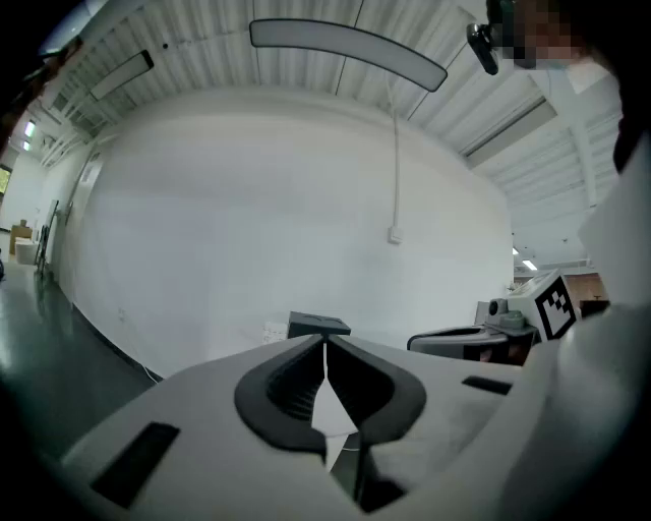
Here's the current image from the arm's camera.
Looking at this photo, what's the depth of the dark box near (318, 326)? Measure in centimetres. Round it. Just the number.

55

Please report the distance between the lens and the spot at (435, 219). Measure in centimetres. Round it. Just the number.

96

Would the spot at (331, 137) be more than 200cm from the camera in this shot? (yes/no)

no

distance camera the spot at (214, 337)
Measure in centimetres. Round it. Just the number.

68

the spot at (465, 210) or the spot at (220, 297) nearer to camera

spot at (220, 297)

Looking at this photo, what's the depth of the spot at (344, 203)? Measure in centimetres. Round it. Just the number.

85

